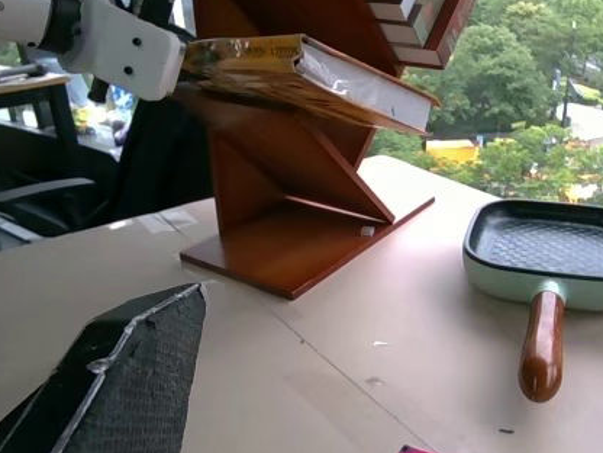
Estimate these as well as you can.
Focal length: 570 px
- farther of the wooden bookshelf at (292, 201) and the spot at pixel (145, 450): wooden bookshelf at (292, 201)
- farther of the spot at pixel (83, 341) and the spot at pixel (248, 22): spot at pixel (248, 22)
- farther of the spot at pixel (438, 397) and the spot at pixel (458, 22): spot at pixel (458, 22)
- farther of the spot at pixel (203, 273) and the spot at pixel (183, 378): spot at pixel (203, 273)
